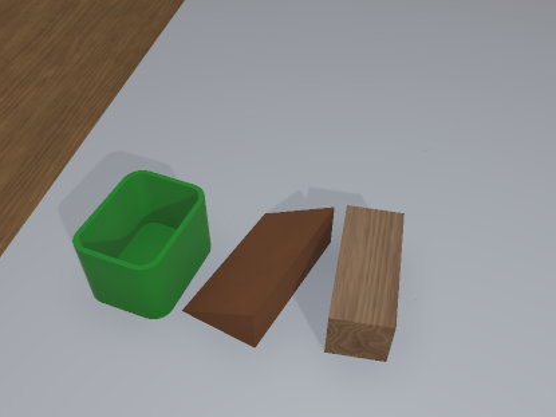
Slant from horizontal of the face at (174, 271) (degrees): 90
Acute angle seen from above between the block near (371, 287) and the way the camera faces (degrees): 11
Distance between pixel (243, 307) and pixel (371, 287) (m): 0.10
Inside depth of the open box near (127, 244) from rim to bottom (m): 0.06
